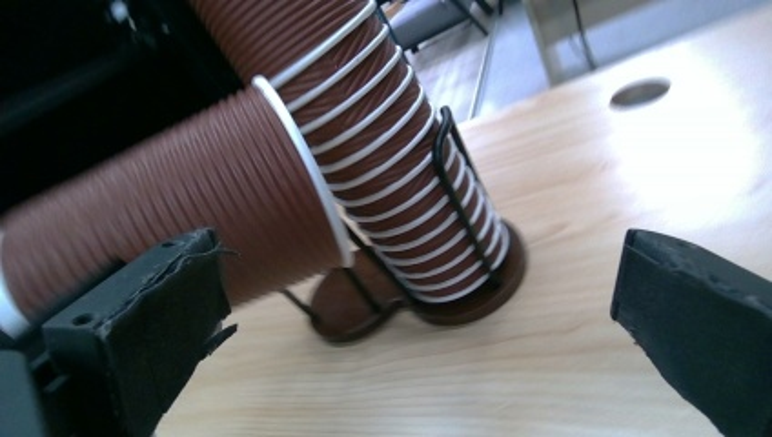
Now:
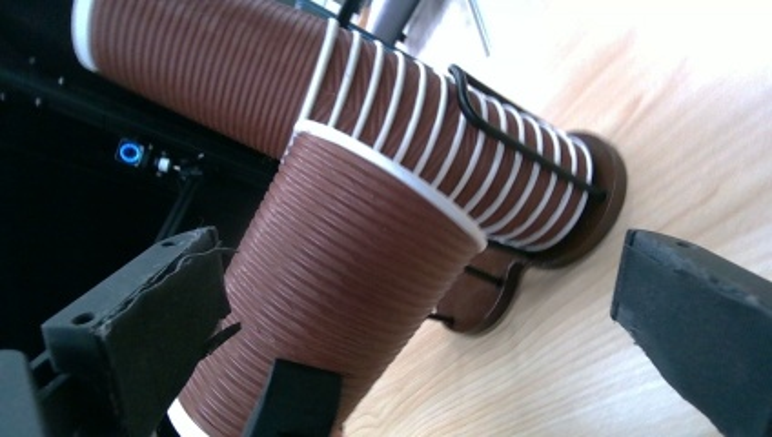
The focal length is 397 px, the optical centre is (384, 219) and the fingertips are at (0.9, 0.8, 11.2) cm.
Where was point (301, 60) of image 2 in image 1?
[325, 18]
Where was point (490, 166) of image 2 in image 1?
[426, 211]
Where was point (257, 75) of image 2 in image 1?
[277, 2]
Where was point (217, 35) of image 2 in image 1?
out of view
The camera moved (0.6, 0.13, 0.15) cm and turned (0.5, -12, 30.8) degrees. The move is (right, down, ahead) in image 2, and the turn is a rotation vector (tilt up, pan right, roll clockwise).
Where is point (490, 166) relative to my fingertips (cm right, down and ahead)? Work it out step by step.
In image 1: (426, 211)
Lens distortion: small
With the camera's turn undone = (426, 211) rotated by (-0.5, 12, -30.8) degrees = (499, 170)
Disparity in x = 499 - 490 = 9 px, too small to triangulate
Depth by eye: about 23.0 cm
Right of the camera = (x - centre x) * depth / focal length = (490 - 384) * 23.0 / 397 = 6.1 cm
Down from the camera = (y - centre y) * depth / focal length = (166 - 219) * 23.0 / 397 = -3.1 cm
From the fingertips = (right, down, depth) - fingertips = (6.1, -3.1, 23.0) - (0.9, 0.8, 11.2) = (5.2, -3.9, 11.8) cm
If I closed now, would that point be between the fingertips? no
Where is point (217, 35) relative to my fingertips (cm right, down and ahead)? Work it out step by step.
In image 1: out of view, so can't triangulate
Depth by eye: about 18.9 cm
Right of the camera = (x - centre x) * depth / focal length = (217 - 384) * 18.9 / 397 = -8.0 cm
Down from the camera = (y - centre y) * depth / focal length = (35 - 219) * 18.9 / 397 = -8.8 cm
From the fingertips = (right, down, depth) - fingertips = (-8.0, -8.8, 18.9) - (0.9, 0.8, 11.2) = (-8.9, -9.6, 7.7) cm
If I closed now, would that point be between the fingertips? no
